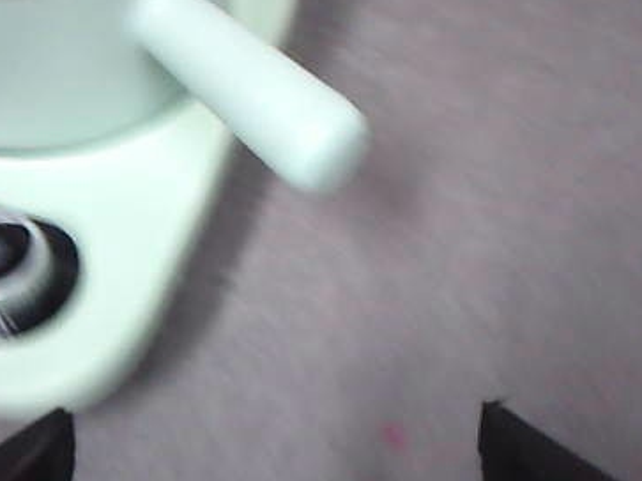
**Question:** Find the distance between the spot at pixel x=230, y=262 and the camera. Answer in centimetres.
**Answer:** 35.0

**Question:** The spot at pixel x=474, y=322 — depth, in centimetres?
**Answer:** 34.7

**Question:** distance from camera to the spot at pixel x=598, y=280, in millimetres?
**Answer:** 365

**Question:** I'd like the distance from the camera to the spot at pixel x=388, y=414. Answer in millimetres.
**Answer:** 322

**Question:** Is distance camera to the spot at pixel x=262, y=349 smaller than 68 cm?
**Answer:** Yes.

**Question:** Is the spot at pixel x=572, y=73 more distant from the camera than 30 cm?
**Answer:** Yes.

